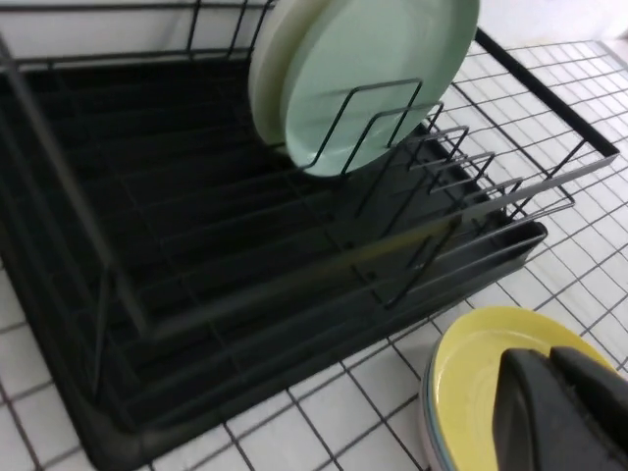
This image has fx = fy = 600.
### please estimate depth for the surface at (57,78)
18.9 inches

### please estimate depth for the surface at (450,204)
23.1 inches

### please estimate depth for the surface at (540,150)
28.7 inches

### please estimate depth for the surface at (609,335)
22.0 inches

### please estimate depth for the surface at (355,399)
16.4 inches

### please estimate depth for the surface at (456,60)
19.0 inches

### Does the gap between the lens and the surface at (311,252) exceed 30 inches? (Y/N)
N

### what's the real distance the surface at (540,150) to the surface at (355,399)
17.9 inches

